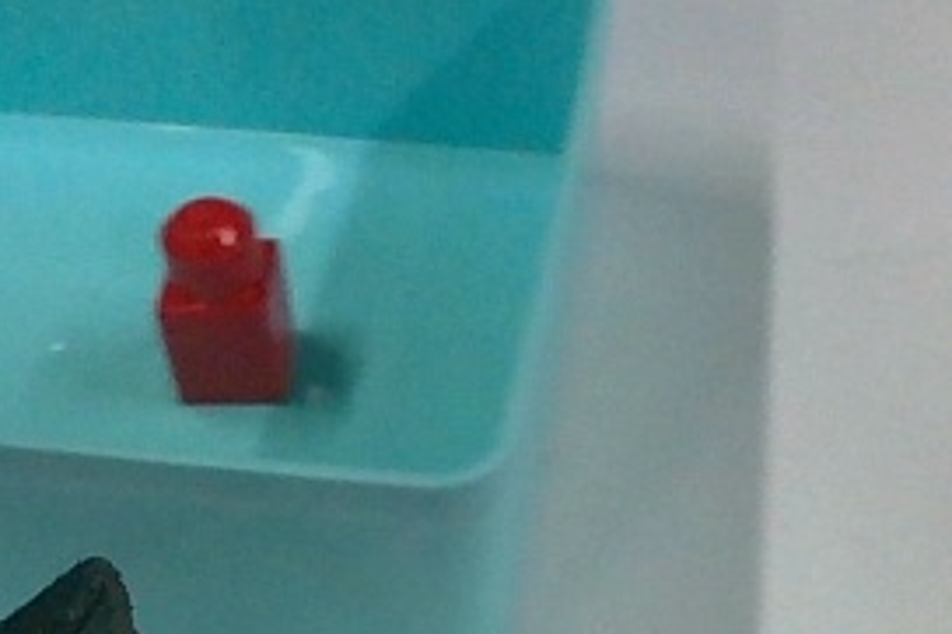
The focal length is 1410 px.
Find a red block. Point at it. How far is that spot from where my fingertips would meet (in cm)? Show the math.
Where the fingertips would meet: pixel (698, 624), depth ~ 10.1 cm
Red block: pixel (222, 313), depth ~ 37.3 cm
Ahead = object depth - fingertip depth = 37.3 - 10.1 = 27.2 cm
Right of the fingertips ~ -10.2 cm
Down from the fingertips ~ -2.1 cm
Total distance = sqrt(ahead**2 + right**2 + down**2) = sqrt(27.2**2 + (-10.2)**2 + (-2.1)**2) = 29.1 cm
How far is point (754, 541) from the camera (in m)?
0.371
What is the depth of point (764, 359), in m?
0.419
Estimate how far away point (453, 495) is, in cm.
25.7
